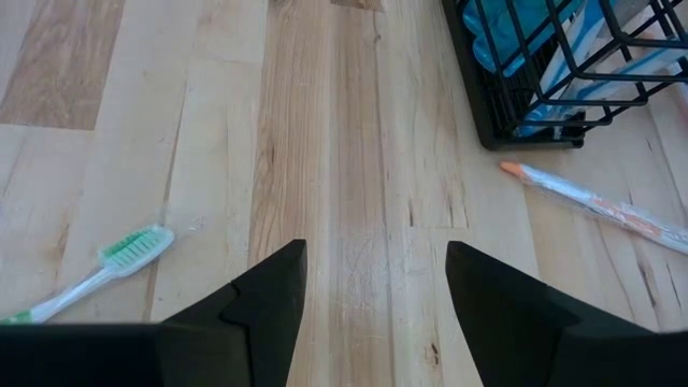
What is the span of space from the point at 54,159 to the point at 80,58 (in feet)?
0.211

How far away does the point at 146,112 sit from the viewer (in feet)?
0.653

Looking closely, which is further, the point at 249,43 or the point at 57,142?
the point at 249,43

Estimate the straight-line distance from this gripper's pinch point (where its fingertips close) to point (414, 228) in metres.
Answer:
0.104

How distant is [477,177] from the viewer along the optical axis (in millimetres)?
228

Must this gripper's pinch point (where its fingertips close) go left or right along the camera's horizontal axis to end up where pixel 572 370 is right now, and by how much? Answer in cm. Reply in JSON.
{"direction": "right", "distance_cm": 2.6}

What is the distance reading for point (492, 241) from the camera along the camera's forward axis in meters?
0.215

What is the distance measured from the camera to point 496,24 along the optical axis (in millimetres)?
224

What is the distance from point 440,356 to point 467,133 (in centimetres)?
14.2

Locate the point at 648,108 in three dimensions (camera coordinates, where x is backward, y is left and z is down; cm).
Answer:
(-28.0, -24.8, -7.0)

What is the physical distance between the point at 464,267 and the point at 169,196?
0.159m

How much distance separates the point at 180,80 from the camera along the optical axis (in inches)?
8.24

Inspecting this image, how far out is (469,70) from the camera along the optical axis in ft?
0.801

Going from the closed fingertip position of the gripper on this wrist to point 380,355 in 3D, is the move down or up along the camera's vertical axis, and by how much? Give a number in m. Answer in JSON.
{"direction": "down", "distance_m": 0.066}

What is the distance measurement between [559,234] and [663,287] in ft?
0.259

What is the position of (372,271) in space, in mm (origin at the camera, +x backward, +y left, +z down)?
(-195, -16, 43)

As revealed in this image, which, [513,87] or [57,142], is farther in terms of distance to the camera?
[513,87]

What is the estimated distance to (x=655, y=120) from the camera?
0.907 feet

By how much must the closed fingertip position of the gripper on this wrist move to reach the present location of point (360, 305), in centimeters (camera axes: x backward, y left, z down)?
(-7.9, 0.1, 4.2)

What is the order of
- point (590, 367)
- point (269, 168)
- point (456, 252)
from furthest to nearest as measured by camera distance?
point (269, 168), point (456, 252), point (590, 367)

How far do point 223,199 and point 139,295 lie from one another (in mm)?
62

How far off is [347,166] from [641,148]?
0.232m

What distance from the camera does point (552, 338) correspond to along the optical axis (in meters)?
0.059

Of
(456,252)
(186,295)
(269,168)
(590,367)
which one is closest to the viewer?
(590,367)

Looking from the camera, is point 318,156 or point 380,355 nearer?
point 380,355

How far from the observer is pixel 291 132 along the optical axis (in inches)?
8.37

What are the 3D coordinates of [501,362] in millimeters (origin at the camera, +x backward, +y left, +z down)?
(-74, -34, 36)
